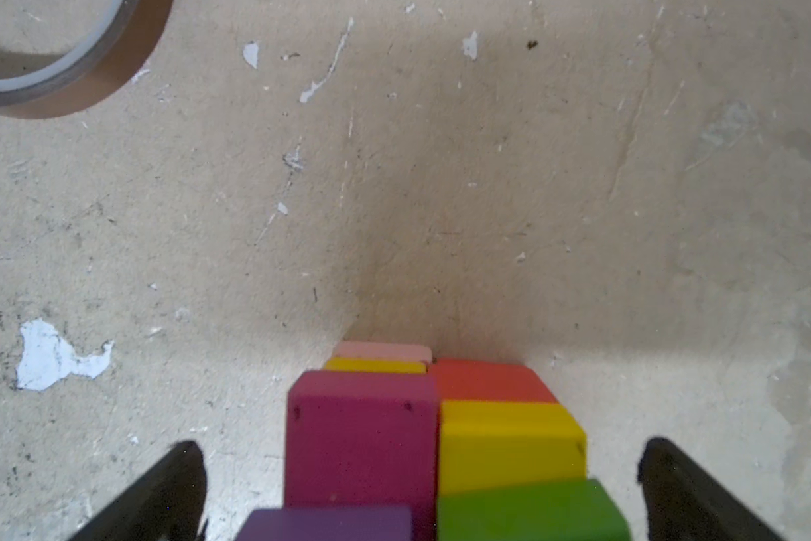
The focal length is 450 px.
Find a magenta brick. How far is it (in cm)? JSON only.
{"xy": [361, 440], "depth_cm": 8.5}
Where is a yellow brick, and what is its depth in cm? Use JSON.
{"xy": [502, 443], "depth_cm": 8.6}
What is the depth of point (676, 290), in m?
0.15
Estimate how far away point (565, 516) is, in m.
0.08
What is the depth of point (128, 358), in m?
0.14
